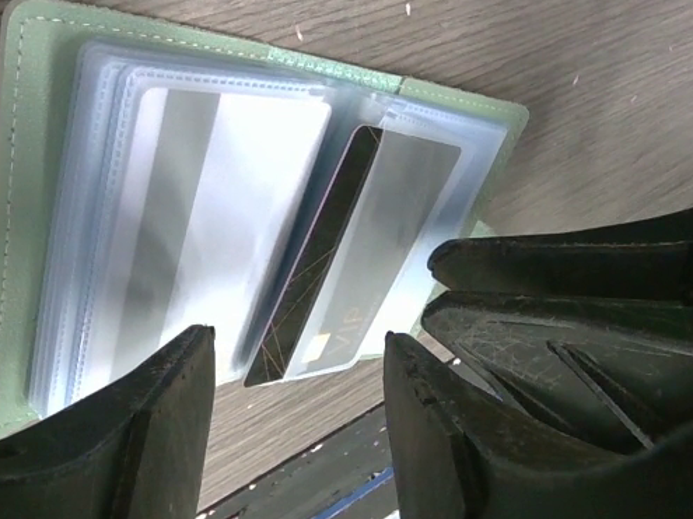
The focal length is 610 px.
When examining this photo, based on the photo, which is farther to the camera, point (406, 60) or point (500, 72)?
point (500, 72)

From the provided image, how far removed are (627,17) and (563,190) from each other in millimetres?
73

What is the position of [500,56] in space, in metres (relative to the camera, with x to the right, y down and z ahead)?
(0.049, -0.065, 0.196)

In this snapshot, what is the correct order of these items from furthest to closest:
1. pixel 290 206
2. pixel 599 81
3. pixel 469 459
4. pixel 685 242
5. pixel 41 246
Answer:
pixel 599 81 → pixel 685 242 → pixel 290 206 → pixel 41 246 → pixel 469 459

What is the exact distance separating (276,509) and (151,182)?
0.194 metres

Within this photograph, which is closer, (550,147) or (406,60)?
(406,60)

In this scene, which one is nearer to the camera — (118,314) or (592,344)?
(118,314)

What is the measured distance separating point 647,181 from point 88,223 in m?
0.286

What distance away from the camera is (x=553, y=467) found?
0.065 metres

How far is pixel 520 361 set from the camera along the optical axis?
176 millimetres

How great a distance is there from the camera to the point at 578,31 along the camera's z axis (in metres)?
0.214

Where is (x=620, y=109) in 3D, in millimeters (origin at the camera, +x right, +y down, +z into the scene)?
(114, -63, 261)

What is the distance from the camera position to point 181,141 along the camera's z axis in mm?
123

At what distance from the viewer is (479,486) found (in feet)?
0.220

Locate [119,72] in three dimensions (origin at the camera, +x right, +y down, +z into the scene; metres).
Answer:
(-0.042, -0.034, 0.109)

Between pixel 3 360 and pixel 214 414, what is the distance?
0.277 ft

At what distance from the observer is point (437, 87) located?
174mm

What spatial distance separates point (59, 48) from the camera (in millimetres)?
111

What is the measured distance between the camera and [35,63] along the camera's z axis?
0.358 feet

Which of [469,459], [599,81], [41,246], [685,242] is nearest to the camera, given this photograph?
[469,459]

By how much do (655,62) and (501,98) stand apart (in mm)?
94

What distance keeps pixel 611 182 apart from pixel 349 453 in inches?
7.00

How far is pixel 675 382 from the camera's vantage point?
0.555 ft
